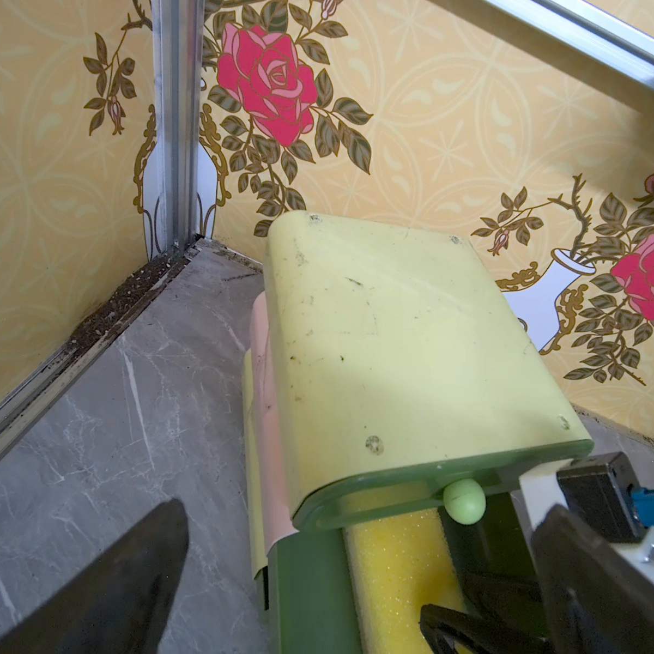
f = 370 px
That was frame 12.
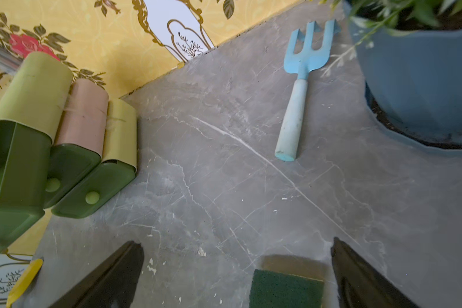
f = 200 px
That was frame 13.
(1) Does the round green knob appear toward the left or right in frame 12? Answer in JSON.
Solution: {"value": "right"}
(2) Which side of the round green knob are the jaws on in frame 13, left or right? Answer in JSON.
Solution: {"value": "right"}
